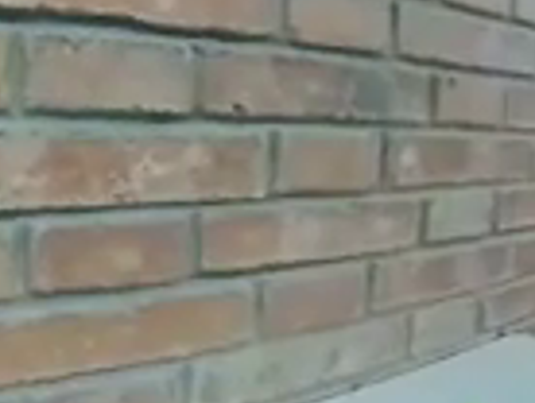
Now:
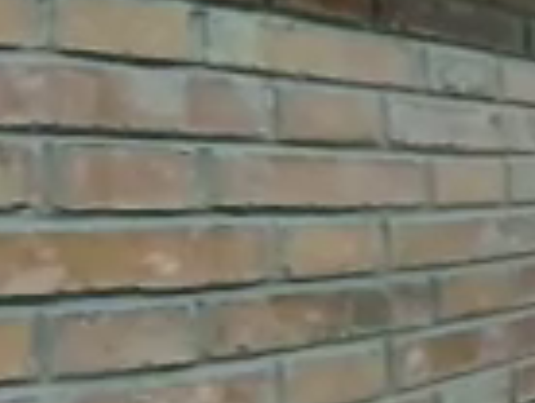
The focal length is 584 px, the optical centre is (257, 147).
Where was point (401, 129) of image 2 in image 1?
out of view
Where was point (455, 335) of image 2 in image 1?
[448, 141]
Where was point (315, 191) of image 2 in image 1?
out of view
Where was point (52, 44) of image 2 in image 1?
out of view
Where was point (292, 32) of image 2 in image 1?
out of view
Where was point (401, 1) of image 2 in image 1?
out of view
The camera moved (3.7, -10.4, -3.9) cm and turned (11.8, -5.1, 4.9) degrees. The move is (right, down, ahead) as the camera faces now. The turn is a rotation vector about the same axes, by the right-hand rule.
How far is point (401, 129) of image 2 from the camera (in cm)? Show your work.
Same point in image 1: out of view, so can't triangulate
Depth ≈ 55.8 cm
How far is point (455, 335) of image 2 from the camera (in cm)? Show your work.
Same point in image 1: (448, 141)
Lens distortion: too large to triangulate
Depth ≈ 56.9 cm
